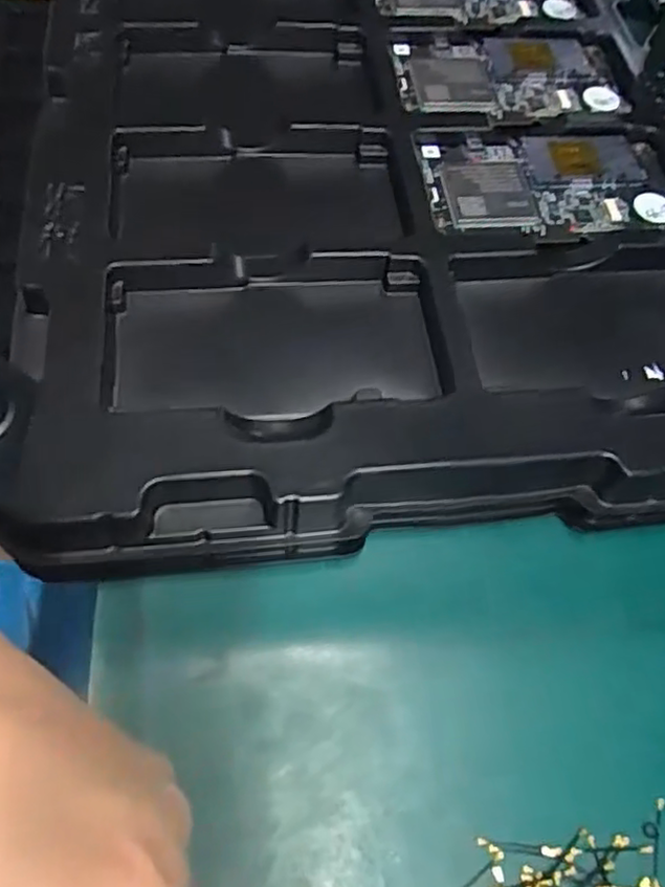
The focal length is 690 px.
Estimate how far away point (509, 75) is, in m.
0.37
